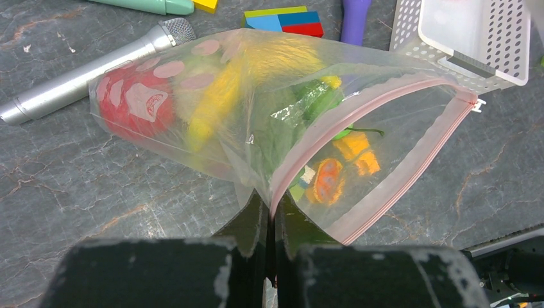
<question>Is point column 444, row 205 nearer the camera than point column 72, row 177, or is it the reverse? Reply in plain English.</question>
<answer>That's point column 72, row 177.</answer>
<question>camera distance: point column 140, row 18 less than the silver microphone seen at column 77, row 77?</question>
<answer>nope</answer>
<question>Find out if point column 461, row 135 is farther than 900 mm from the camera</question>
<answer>nope</answer>
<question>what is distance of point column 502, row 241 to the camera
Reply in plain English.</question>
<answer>The depth is 467 mm.</answer>
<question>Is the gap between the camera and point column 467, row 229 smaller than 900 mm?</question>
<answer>yep</answer>
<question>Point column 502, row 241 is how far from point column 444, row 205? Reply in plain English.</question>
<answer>Estimated: 126 mm.</answer>
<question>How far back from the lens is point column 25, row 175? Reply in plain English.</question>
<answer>I'd say 314 mm.</answer>
